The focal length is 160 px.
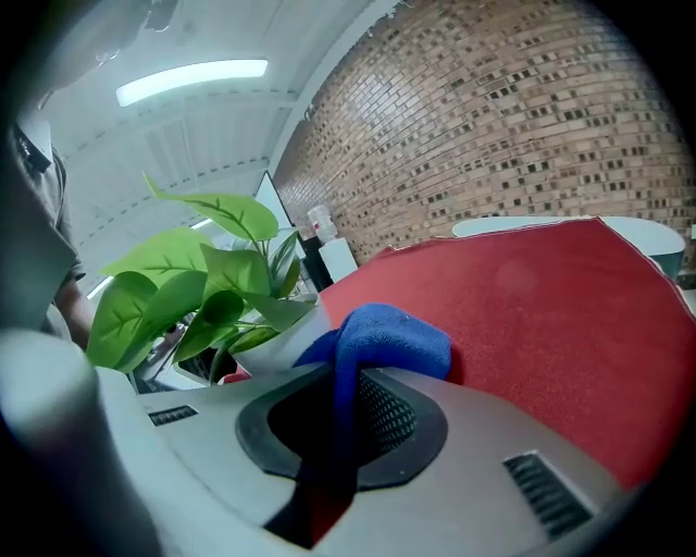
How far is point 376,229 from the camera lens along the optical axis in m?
1.912

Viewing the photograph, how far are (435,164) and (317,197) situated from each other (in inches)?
71.32

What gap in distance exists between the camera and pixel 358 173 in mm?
1691

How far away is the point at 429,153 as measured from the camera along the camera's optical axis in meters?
1.081

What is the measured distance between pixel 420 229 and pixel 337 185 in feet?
4.018

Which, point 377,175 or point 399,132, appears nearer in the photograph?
point 399,132

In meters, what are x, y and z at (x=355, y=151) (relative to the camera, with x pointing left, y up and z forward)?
(-0.110, 1.419, 1.556)

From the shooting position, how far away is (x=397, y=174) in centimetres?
138.4

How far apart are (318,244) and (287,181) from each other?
57.41 inches

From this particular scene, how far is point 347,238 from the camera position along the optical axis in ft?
7.858

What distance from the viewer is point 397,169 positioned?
135.4 cm

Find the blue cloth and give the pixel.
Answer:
(386,337)

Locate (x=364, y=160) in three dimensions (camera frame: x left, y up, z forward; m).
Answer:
(-0.211, 1.282, 1.539)

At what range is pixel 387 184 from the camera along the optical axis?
1.511 meters

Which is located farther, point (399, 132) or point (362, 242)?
point (362, 242)

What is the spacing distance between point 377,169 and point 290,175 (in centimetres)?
190.2

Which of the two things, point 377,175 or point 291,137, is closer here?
point 377,175

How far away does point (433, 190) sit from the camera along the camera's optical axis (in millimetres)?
1230
